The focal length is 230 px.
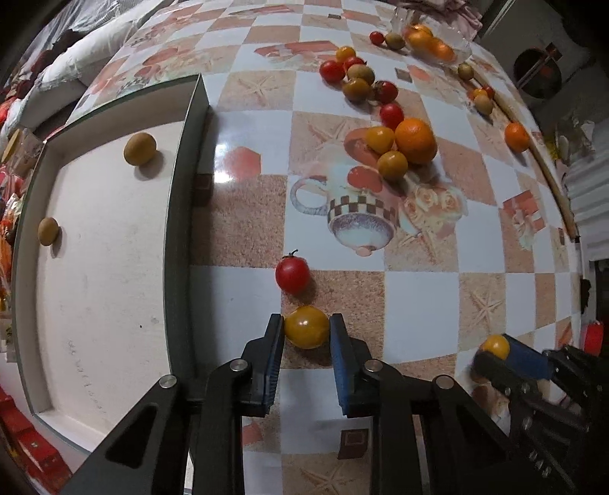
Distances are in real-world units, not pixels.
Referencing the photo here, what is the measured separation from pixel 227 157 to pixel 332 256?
0.338 feet

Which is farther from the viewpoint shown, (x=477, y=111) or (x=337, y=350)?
(x=477, y=111)

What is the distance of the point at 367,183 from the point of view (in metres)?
0.157

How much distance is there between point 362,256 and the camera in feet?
0.485

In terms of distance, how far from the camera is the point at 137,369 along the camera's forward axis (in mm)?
114

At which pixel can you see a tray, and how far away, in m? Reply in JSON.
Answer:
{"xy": [178, 228], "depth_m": 0.120}

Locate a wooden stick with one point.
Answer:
[548,171]

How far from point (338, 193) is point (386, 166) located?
39mm

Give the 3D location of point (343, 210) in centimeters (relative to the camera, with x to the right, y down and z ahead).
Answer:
(2.4, -3.2, 15.2)

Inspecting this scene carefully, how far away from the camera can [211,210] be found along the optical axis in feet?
0.472

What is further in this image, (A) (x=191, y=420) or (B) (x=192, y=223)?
(B) (x=192, y=223)

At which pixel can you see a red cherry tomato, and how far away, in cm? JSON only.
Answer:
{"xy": [292, 274], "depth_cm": 12.6}

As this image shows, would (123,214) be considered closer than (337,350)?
No

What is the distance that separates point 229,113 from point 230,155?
0.151 ft

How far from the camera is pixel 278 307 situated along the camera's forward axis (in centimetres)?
13.8

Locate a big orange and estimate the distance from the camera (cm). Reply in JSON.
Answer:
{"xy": [414, 140], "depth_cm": 13.7}

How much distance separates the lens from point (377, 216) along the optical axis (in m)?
0.153

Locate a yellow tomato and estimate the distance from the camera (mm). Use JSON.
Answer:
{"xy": [306, 333], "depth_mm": 116}

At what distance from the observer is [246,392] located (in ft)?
0.232

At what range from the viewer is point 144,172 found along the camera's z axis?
140 mm

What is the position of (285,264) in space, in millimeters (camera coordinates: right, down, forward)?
(-12, 3, 128)

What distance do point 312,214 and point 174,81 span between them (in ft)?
0.519
